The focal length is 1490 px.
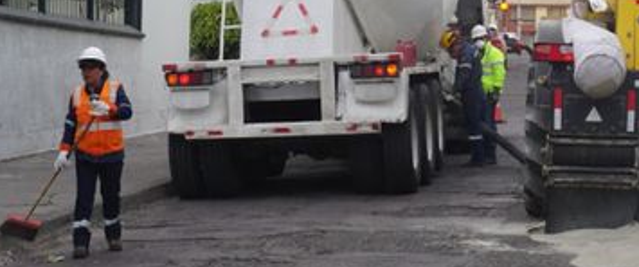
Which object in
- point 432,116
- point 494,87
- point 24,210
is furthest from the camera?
point 494,87

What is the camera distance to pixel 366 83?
1439 centimetres

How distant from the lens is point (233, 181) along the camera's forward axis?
15391mm

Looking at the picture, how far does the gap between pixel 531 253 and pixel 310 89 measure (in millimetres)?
4333

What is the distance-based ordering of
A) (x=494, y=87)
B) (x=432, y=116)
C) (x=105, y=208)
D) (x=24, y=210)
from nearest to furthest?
(x=105, y=208)
(x=24, y=210)
(x=432, y=116)
(x=494, y=87)

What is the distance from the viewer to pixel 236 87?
14503mm

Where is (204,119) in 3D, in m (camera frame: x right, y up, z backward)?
(-1.13, 0.13, -14.56)

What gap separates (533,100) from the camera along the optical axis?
12.6m

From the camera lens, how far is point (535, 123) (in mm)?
12428

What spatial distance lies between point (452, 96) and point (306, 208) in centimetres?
614

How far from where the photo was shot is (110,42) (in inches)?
899

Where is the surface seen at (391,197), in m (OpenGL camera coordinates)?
(0.73, -0.65, -15.27)

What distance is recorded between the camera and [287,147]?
1539 cm

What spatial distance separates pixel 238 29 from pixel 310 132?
57.5 inches

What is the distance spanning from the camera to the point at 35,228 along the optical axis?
33.6 ft

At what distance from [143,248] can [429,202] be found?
4.00 metres

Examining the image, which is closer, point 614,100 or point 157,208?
point 614,100

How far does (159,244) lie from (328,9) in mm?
3824

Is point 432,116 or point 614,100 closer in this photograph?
point 614,100

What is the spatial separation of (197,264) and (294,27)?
15.6 feet

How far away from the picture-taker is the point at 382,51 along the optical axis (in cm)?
1615

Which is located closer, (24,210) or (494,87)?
(24,210)

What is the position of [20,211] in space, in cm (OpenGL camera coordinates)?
(-270, -71, -1334)
